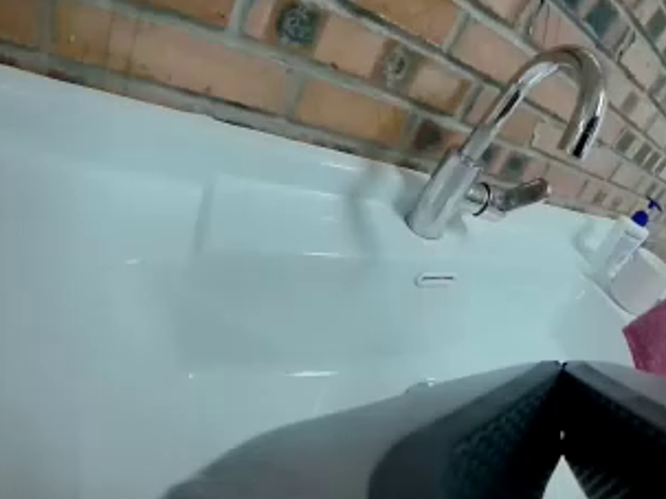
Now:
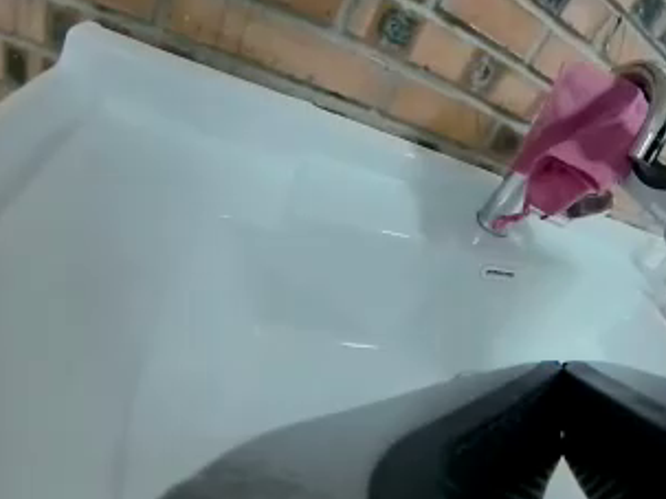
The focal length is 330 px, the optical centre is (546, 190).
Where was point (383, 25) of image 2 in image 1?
[282, 22]
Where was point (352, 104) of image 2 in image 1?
[256, 113]
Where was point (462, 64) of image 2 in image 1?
[373, 58]
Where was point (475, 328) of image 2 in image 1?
[418, 337]
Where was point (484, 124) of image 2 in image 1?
[403, 120]
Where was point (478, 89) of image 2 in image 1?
[393, 83]
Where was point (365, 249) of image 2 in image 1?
[288, 272]
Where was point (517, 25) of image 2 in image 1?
[431, 11]
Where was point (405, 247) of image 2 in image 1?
[331, 263]
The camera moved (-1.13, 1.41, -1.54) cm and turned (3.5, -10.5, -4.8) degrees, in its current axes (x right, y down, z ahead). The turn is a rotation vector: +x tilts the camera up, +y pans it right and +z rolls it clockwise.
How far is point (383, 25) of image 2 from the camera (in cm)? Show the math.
Match in image 1: (282, 22)
Lens distortion: too large to triangulate
Depth ≈ 28.3 cm
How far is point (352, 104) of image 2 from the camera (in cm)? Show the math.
Match in image 1: (256, 113)
Lens distortion: too large to triangulate
Depth ≈ 31.7 cm
